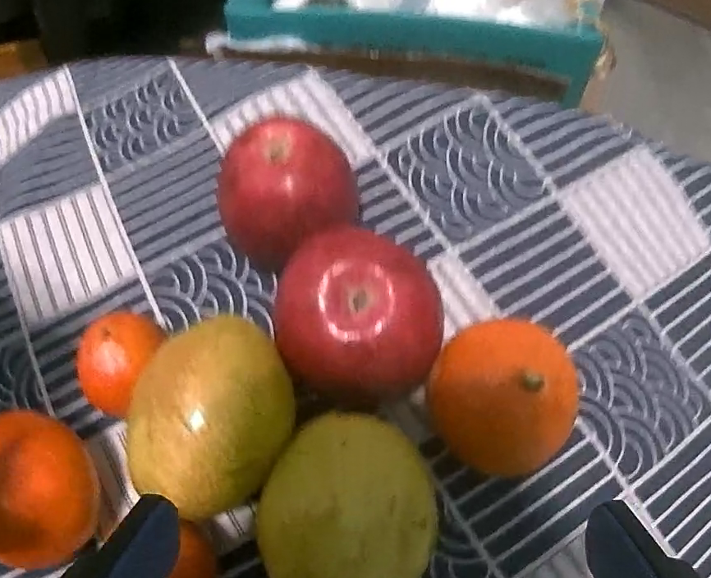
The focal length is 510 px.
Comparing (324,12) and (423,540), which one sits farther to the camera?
(324,12)

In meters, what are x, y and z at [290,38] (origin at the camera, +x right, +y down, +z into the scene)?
(-0.062, -0.236, 0.433)

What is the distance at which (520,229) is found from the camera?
0.266m

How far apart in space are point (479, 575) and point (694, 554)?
11.0cm

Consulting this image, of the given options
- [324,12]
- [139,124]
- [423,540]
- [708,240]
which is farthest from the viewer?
[324,12]

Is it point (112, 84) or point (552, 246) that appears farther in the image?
point (112, 84)

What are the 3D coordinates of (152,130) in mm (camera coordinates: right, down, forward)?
(-132, -107, 302)

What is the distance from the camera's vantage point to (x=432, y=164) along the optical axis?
0.927 feet

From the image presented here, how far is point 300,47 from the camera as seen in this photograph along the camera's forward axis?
0.434 meters

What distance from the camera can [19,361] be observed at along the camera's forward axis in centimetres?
22.6

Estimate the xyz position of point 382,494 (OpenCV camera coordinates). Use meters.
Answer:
(0.008, 0.066, 0.153)

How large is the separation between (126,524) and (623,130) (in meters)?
0.327

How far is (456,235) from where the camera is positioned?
0.876ft

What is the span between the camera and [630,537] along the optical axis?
8.1cm

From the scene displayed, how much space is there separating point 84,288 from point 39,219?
0.204 feet

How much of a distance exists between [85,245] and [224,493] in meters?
0.180

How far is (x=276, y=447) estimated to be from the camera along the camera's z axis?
0.171 m

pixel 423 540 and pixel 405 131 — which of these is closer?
pixel 423 540

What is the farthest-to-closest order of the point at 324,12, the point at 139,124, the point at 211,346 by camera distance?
the point at 324,12 > the point at 139,124 > the point at 211,346

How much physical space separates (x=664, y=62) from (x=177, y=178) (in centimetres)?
125.3

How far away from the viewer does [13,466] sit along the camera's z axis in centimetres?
15.2

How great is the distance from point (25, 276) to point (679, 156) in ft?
1.319

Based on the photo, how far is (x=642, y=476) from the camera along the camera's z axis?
19.9cm
